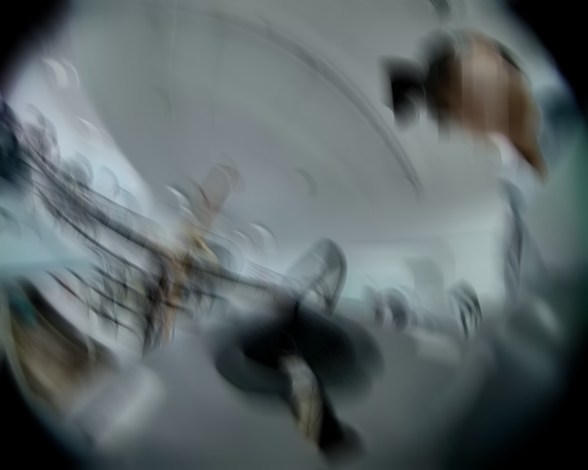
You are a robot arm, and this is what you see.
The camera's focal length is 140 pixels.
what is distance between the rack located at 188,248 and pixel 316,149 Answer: 2.80 m.
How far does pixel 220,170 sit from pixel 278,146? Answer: 2.22 m.
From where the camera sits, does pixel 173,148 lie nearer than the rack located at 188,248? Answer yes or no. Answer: No.
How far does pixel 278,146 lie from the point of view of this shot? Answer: 2.70 m.
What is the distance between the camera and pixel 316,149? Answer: 2.53 m.
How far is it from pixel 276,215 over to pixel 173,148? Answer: 4.10 m.
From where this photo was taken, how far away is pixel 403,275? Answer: 3.33 m.
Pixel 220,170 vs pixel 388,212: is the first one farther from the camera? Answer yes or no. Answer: Yes.
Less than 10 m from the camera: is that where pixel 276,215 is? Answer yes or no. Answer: Yes.
